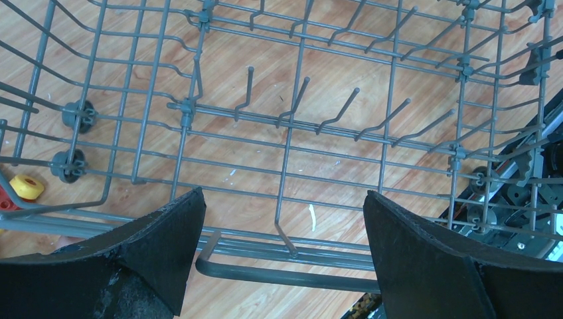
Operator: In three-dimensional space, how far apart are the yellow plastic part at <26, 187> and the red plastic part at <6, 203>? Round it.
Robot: 2 cm
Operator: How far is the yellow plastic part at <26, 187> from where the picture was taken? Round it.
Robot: 28 cm
